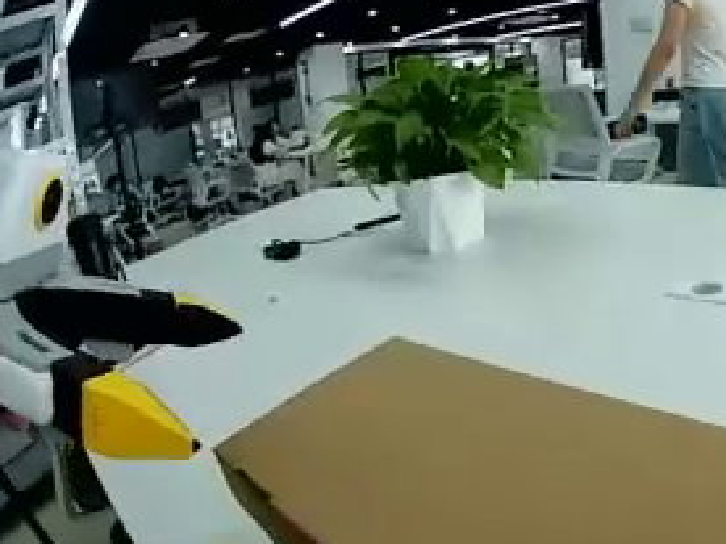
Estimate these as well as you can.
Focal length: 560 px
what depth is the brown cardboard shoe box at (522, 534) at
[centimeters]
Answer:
About 18.7cm
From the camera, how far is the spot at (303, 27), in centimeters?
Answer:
About 681.7cm
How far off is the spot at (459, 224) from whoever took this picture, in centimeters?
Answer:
About 89.7cm
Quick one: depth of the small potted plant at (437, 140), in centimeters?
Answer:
About 82.6cm
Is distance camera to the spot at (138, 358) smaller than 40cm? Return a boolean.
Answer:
False
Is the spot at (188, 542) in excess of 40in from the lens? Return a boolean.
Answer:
False
